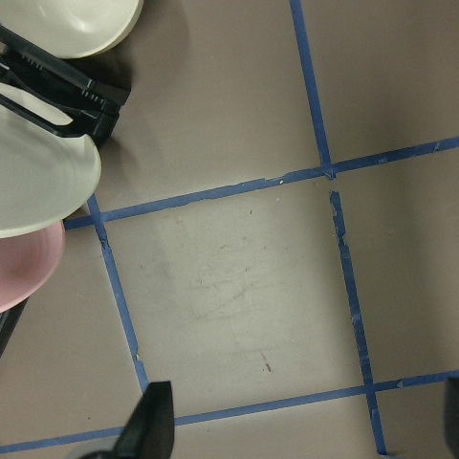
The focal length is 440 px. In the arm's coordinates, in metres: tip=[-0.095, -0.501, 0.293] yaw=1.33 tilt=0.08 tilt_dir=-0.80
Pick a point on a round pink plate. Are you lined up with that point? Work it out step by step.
Round pink plate: pixel (5, 270)
Going straight down, the gripper lands at: (295, 237)
Error right in the picture ≈ -0.244 m
Error up in the picture ≈ -0.010 m
Picture right, in the arm's axes = (cos(yaw), sin(yaw)) = (cos(1.33), sin(1.33)) = (0.238, 0.971)
Picture up, in the arm's axes = (-sin(yaw), cos(yaw)) = (-0.971, 0.238)
Move = error right * picture right + error up * picture up = -0.244 * (0.238, 0.971) + (-0.010) * (-0.971, 0.238) = (-0.048, -0.239) m
New position = tip + move = (-0.095, -0.501) + (-0.048, -0.239) = (-0.143, -0.740) m
Length of the move = sqrt((-0.048)^2 + (-0.239)^2) = 0.244 m
Lined up (within 0.02 m)? 0.244 >= 0.02, so no
